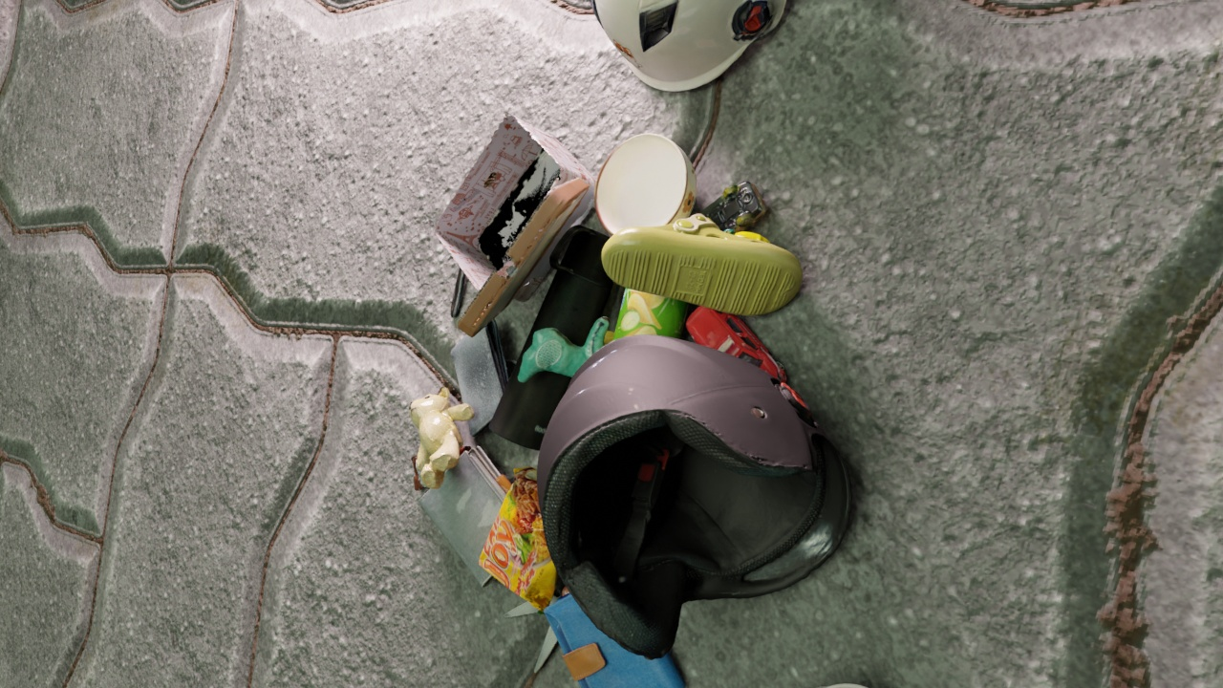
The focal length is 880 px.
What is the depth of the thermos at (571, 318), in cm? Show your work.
Edges: (601, 232), (522, 446)
Real size parallel to the image plane ≈ 24.8 cm
Size in the image = sqrt((601 - 522)^2 + (446 - 232)^2) = 228 px
Depth = focal length * real size / size in the image = 880 * 24.8 / 228 = 95.7 cm
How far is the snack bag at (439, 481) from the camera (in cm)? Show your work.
Edges: (413, 487), (471, 447)
Real size parallel to the image plane ≈ 8.7 cm
Size in the image = sqrt((471 - 413)^2 + (487 - 447)^2) = 70 px
Depth = focal length * real size / size in the image = 880 * 8.7 / 70 = 109.4 cm
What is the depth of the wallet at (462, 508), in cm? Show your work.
Edges: (424, 492), (491, 578)
Real size parallel to the image plane ≈ 12.7 cm
Size in the image = sqrt((491 - 424)^2 + (578 - 492)^2) = 109 px
Depth = focal length * real size / size in the image = 880 * 12.7 / 109 = 102.5 cm
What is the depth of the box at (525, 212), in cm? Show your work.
Edges: (570, 151), (456, 327)
Real size parallel to the image plane ≈ 23.1 cm
Size in the image = sqrt((570 - 456)^2 + (327 - 151)^2) = 210 px
Depth = focal length * real size / size in the image = 880 * 23.1 / 210 = 96.8 cm
